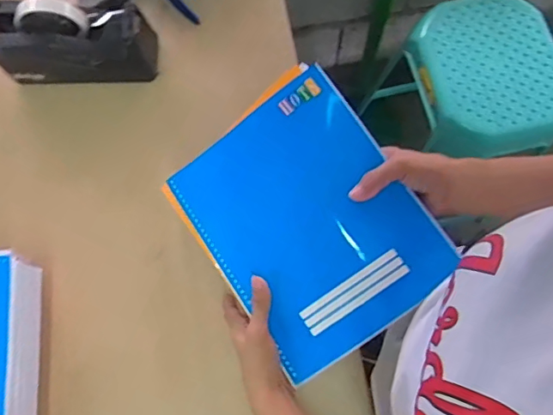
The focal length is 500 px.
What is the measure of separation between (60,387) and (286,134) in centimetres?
43.2

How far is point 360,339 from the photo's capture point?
49.8 cm

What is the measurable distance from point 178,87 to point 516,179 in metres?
0.500

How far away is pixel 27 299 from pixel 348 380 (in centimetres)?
39.9

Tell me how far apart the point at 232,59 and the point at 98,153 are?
9.74 inches

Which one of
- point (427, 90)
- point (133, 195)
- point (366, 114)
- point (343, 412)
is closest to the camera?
point (343, 412)

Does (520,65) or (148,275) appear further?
(520,65)

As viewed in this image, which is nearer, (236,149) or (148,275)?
(236,149)

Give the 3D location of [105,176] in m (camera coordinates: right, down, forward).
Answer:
(-0.255, -0.047, 0.746)

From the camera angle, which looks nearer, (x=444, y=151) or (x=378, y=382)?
(x=378, y=382)

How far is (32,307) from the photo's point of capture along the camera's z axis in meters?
0.566

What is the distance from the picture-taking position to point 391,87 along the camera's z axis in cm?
166.9

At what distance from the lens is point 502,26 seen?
3.585 ft

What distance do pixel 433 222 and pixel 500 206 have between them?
0.065 m

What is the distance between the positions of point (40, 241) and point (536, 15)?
1093mm

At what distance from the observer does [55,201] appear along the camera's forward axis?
72.5cm

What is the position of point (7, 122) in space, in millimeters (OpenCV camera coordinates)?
(-400, -127, 745)

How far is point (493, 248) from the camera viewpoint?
31.2cm

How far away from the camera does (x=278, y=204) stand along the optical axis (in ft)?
1.697

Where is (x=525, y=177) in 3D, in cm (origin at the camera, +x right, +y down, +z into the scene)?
(23.2, -2.8, 46.6)

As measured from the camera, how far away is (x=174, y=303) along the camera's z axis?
67.3 cm

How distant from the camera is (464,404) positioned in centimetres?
27.2

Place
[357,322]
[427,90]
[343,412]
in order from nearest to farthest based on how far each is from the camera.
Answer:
[357,322]
[343,412]
[427,90]
